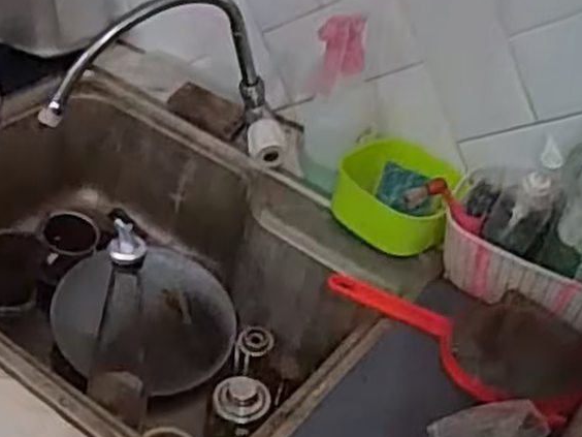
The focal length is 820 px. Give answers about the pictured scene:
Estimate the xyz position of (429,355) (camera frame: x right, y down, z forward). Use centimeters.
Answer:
(13.4, 13.3, 79.9)

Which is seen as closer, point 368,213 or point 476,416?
point 476,416

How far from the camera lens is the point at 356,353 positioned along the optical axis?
817 mm

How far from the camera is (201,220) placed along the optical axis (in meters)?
1.068

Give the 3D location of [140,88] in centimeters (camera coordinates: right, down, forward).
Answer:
(-20.9, -18.1, 113.3)

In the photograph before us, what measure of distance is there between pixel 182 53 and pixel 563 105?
509 mm

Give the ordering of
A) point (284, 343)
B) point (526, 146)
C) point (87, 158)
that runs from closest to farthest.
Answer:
point (526, 146) < point (284, 343) < point (87, 158)

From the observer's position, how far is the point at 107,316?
2.724 ft

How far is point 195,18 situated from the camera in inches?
41.48

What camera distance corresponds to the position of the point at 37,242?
99.5 centimetres

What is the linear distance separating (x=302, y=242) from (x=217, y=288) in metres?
0.185

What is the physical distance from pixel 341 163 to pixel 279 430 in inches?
13.86

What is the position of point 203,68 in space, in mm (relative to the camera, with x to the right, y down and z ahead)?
(-118, -202, 1107)

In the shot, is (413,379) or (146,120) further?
(146,120)

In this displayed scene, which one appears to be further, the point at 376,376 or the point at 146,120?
the point at 146,120

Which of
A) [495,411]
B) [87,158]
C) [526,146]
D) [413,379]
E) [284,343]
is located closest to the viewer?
[495,411]

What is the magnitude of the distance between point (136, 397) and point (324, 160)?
36.1 cm

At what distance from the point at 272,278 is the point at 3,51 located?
47.3 cm

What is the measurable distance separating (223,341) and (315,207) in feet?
0.656

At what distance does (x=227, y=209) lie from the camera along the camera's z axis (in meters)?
1.029

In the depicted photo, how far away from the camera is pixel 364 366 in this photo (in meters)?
0.801

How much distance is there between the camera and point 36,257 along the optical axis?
100.1 cm

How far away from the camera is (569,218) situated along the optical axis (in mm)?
807
